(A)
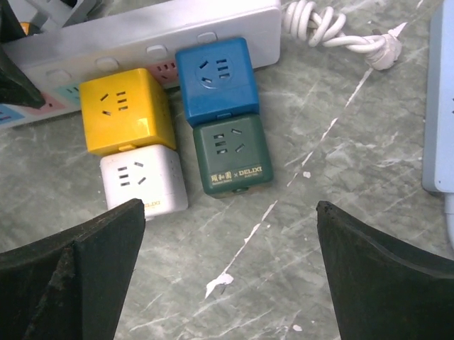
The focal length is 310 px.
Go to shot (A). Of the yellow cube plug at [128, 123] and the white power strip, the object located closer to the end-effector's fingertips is the yellow cube plug.
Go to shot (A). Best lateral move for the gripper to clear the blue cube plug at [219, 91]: right.
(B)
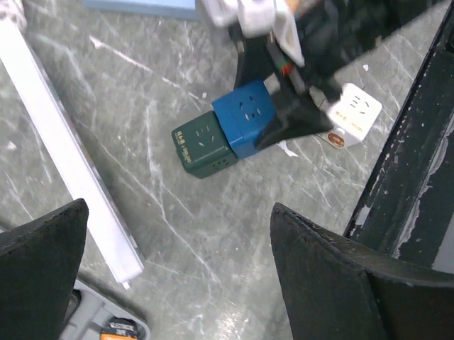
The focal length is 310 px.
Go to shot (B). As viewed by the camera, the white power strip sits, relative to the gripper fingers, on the left.
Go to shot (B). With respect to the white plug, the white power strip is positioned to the left in the frame.
